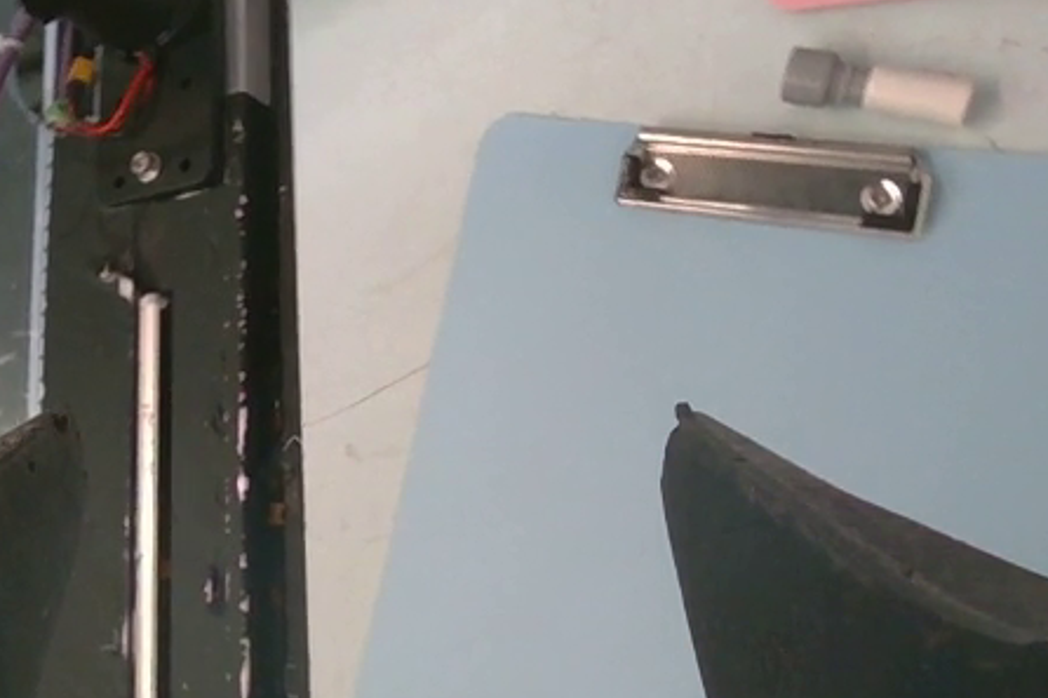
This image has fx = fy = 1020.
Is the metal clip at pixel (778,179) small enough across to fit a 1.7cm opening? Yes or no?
no
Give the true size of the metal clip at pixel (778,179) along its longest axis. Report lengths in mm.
I'd put the metal clip at pixel (778,179) at 98mm.
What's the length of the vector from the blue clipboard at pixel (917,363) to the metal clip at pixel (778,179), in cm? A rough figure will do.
Best guess: 7cm.
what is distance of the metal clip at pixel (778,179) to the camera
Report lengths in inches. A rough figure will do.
13in or so.
